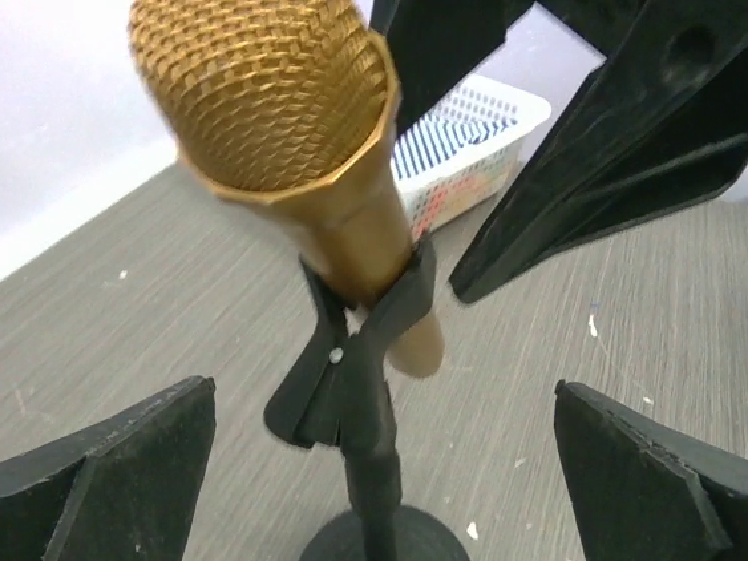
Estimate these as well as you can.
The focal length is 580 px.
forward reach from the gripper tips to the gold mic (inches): 0.5
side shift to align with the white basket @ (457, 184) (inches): right 2.6
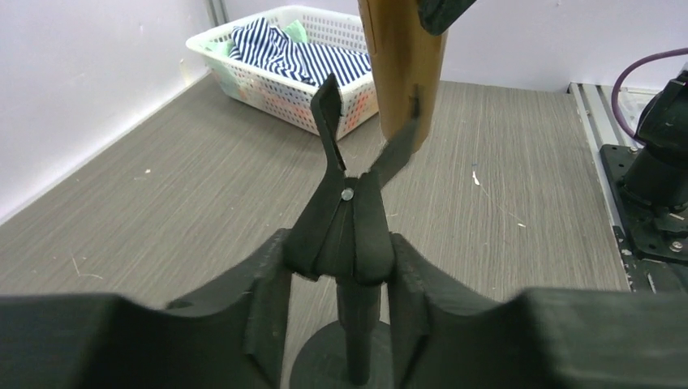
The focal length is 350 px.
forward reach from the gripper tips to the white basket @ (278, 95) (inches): 14.2
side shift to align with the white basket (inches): left 3.6
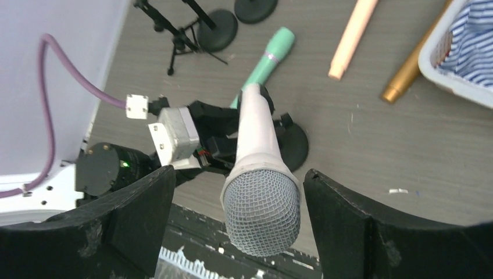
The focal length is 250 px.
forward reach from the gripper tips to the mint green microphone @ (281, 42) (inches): 15.8
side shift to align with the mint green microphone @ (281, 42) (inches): right 3.2
